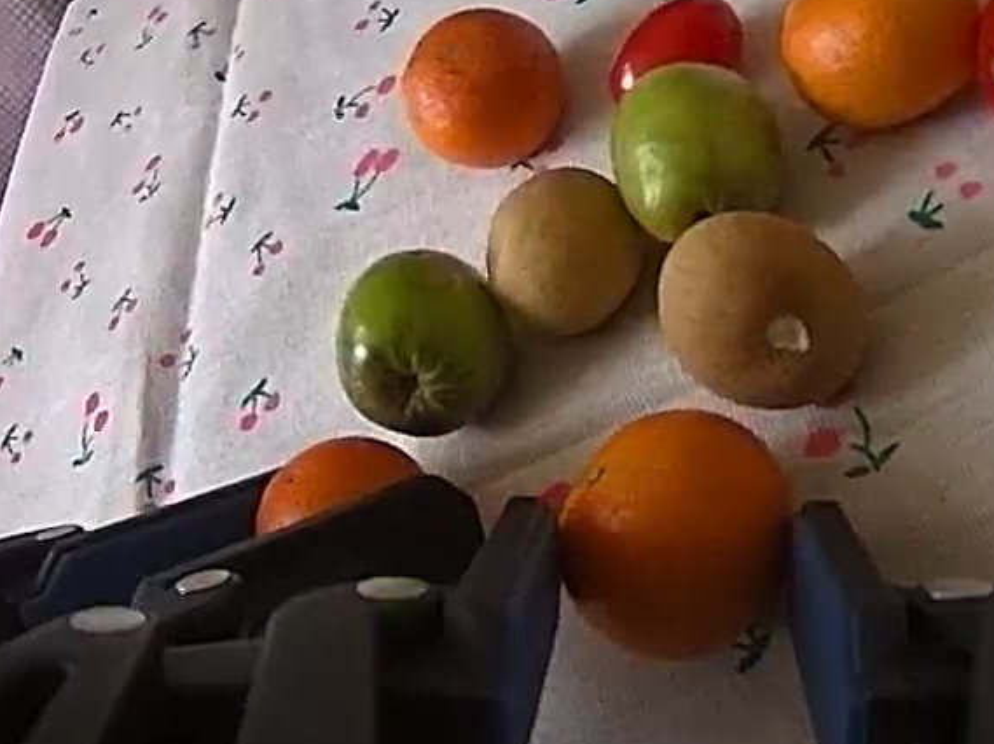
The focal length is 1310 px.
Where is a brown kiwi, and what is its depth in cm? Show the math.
Position in the image: (764, 308)
Endpoints: (659, 310), (867, 310)
Apparent size = 867 - 659 = 208 px
True size ≈ 2.9 cm
Distance = focal length · true size / apparent size = 1310 · 2.9 / 208 = 18.3 cm
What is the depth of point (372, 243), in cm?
26.7
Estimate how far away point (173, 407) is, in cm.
26.9
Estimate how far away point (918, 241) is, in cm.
19.7
